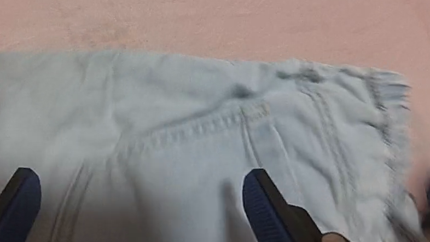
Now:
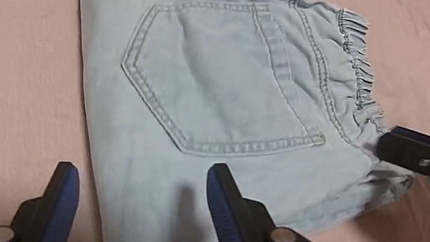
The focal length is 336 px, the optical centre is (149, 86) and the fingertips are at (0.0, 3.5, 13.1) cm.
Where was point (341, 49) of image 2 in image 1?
[378, 135]
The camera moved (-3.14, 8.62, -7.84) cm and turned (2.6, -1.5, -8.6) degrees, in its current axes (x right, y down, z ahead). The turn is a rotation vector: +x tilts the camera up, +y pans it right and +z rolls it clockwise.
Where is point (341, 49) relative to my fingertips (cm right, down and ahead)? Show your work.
Same point in image 1: (378, 135)
Lens distortion: too large to triangulate
Estimated depth ≈ 22.1 cm
Right of the camera ≈ 14.4 cm
Down from the camera ≈ -2.8 cm
Offset = (right, down, depth) - fingertips = (14.4, -2.8, 22.1) - (0.0, 3.5, 13.1) = (14.4, -6.3, 9.0) cm
Would the fingertips close on that exact spot? no
